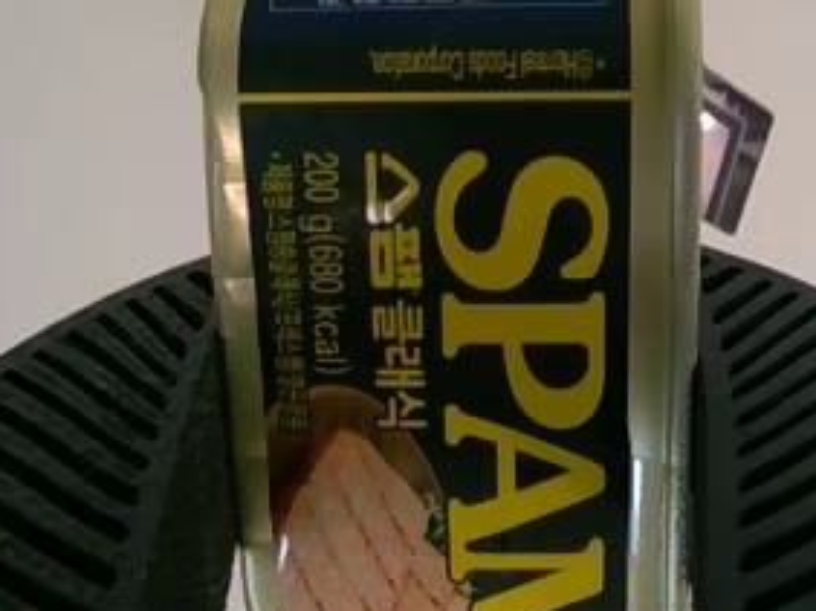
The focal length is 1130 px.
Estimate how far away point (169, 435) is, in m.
0.100
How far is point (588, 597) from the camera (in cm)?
11.7
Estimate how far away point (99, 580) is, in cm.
8.7
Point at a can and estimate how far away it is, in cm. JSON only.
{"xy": [452, 140], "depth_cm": 10.8}
